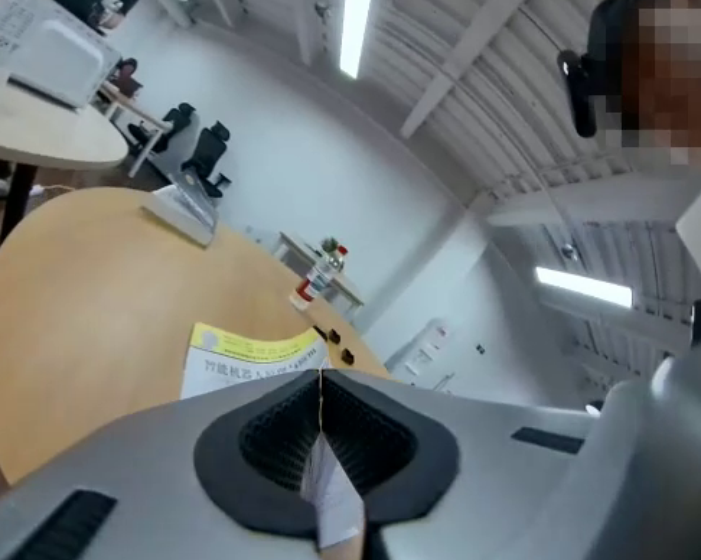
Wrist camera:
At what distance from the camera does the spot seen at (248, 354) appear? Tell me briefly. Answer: About 0.29 metres from the camera.
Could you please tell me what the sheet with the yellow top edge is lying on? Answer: The sheet is lying on the light wooden table.
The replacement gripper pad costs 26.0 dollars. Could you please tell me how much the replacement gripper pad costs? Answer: 26.0 dollars
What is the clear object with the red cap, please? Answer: It is a plastic bottle.
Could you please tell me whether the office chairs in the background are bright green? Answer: No, the office chairs in the background are black.
